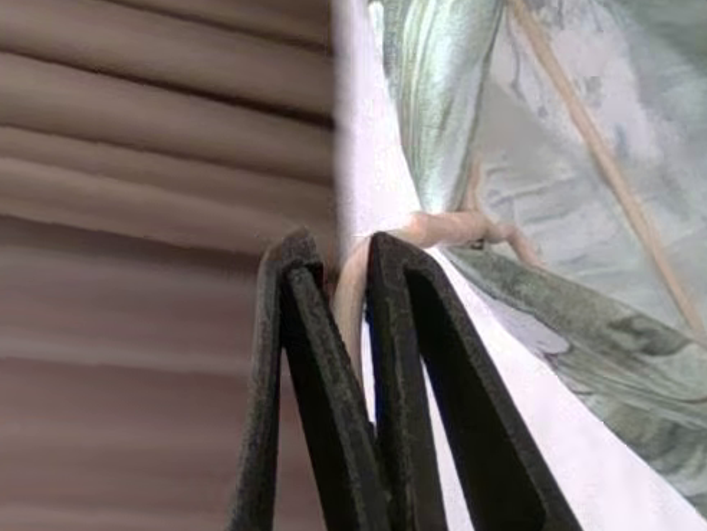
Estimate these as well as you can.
Estimate the distance from the camera to point x=230, y=121. Measure in centimetres. -> 173
Give me the depth of point x=210, y=445. Measure in centimetres. -> 164
Point x=203, y=455 — depth? Measure in centimetres. -> 163
Estimate depth: point x=69, y=501. Measure in centimetres. -> 146
Where along the depth axis is point x=184, y=405, counting from the camera? Measure in centimetres. -> 164
Measure point x=10, y=71 to point x=210, y=445, straight line. Measure in centimetres. -> 72
Determine the distance from point x=184, y=405 to point x=203, y=455. Measure in centimetres. -> 10
